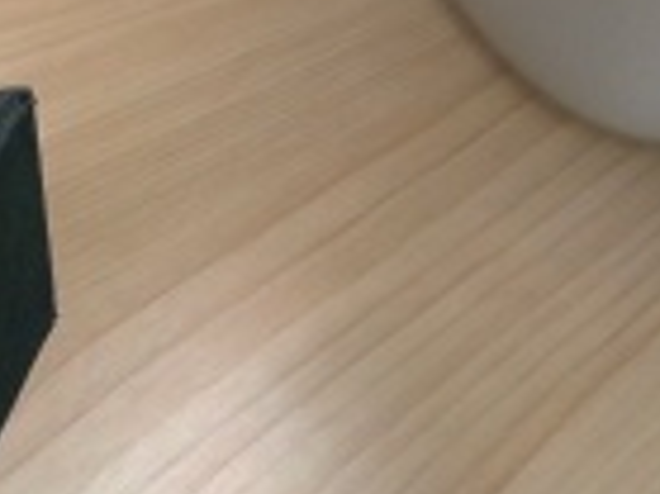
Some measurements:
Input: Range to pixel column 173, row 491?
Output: About 7.6 inches from the camera.
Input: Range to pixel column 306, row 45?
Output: About 10.4 inches from the camera.
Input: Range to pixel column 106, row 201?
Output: About 9.0 inches from the camera.
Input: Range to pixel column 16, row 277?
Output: About 4.0 inches from the camera.
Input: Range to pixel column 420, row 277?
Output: About 9.0 inches from the camera.
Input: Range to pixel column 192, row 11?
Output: About 10.4 inches from the camera.
